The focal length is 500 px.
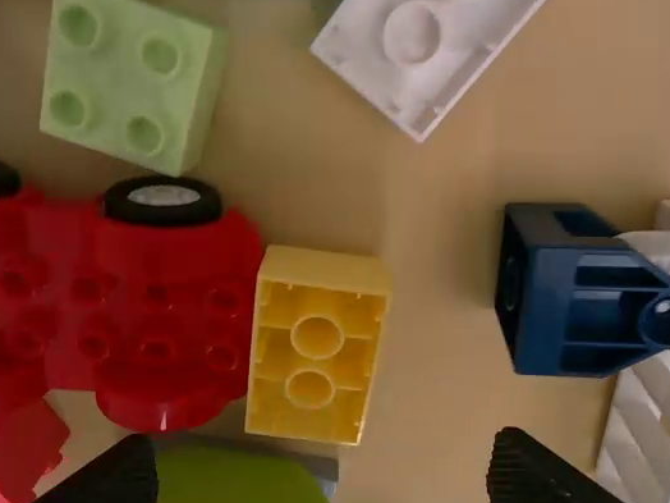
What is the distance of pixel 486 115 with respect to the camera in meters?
0.12

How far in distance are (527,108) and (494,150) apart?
0.039 feet

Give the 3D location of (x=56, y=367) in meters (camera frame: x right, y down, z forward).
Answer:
(-0.072, 0.030, 0.126)

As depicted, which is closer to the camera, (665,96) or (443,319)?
(665,96)

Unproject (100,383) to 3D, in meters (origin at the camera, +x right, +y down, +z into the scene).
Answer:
(-0.059, 0.033, 0.123)

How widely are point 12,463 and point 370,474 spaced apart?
0.11m

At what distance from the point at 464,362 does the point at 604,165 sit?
0.07 m

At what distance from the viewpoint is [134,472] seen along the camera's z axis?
0.08 meters

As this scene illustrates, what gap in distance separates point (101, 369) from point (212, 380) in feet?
0.09

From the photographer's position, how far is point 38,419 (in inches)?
5.97

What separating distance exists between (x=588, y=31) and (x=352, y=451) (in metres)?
0.14

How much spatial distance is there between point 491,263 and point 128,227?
9.3cm

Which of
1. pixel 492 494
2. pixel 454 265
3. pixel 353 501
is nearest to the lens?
pixel 492 494

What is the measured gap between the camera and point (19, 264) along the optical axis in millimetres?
112

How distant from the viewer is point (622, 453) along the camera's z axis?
0.15 m

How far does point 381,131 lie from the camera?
12.5 cm

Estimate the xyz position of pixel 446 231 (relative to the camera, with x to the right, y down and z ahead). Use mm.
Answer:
(30, -5, 134)

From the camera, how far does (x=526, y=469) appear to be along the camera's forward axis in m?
0.08

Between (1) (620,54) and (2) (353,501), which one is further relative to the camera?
(2) (353,501)

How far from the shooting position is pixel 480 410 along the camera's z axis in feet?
0.51

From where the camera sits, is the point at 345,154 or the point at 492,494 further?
the point at 345,154

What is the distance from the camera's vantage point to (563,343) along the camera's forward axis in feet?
0.36

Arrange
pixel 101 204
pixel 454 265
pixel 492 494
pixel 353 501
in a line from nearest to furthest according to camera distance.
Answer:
pixel 492 494 < pixel 101 204 < pixel 454 265 < pixel 353 501
